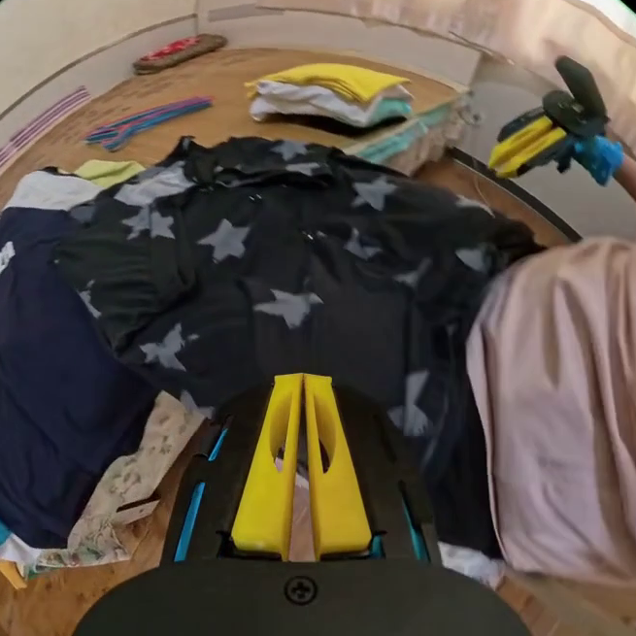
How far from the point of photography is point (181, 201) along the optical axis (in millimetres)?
381

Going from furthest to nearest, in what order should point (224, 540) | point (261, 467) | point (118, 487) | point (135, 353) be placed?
1. point (118, 487)
2. point (135, 353)
3. point (261, 467)
4. point (224, 540)

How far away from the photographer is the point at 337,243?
0.378 metres

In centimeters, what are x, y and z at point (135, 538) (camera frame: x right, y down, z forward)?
(-61.2, 68.0, 56.5)

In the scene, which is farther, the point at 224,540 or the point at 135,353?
the point at 135,353

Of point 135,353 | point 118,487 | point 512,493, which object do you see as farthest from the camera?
point 118,487

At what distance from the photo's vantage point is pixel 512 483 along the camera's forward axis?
159 millimetres

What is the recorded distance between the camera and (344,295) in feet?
0.987

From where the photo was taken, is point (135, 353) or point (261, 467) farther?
point (135, 353)

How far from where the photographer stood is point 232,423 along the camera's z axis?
0.285ft

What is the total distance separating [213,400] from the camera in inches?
10.69

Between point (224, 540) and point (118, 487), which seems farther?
point (118, 487)

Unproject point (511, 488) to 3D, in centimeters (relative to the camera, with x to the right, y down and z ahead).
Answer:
(16.1, 12.8, 15.8)

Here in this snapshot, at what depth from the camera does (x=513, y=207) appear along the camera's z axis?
4.500ft

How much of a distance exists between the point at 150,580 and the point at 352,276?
33.3cm

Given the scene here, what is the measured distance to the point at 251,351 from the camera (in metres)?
0.264

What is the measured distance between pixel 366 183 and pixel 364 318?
10.30 inches

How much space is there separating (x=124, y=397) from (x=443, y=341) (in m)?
0.383

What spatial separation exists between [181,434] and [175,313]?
0.943 ft

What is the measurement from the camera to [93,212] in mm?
361

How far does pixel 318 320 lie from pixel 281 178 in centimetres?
25.9

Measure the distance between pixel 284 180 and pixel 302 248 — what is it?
13.1 cm

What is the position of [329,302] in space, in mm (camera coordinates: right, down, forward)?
(12, -17, 289)
